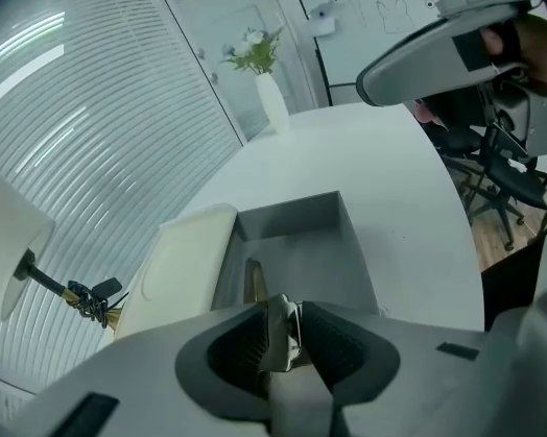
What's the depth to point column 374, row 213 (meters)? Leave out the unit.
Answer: 0.181
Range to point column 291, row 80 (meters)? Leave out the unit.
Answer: 1.148
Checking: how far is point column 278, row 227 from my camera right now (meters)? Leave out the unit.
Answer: 0.194
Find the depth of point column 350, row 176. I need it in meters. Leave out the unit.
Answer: 0.247
